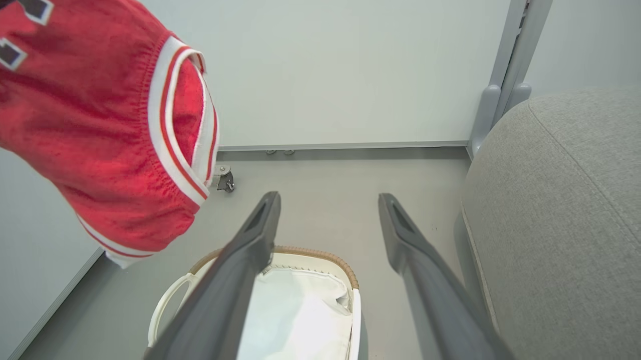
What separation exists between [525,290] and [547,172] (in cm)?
13.4

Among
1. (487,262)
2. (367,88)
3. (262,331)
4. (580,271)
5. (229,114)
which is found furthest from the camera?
(229,114)

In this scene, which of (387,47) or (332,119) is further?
(332,119)

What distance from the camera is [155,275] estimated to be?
613 millimetres

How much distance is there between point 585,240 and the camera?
210 mm

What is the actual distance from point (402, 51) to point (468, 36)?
138 millimetres

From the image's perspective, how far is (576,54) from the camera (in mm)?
504

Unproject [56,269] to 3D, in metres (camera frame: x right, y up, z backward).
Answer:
(-0.565, -0.195, -0.501)

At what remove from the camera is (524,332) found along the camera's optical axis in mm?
262

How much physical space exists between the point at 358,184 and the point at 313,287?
35.3 centimetres

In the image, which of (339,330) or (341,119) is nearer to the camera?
(339,330)

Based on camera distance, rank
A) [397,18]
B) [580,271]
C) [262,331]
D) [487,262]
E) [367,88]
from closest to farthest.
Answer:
[580,271] → [487,262] → [262,331] → [397,18] → [367,88]

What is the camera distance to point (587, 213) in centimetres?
21.7

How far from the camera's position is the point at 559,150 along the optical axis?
0.879ft

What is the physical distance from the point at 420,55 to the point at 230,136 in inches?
23.91

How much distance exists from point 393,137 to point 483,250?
41.8 cm

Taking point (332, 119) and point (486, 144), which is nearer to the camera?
point (486, 144)

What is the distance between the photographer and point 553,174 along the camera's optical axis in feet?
0.859

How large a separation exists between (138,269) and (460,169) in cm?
92.2

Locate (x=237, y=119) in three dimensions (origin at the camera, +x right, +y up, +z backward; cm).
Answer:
(-25.6, 18.7, -76.8)

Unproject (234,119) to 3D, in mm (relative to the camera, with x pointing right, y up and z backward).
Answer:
(-266, 187, -770)

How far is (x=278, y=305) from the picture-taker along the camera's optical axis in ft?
1.502

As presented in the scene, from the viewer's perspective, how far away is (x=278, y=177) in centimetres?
81.3
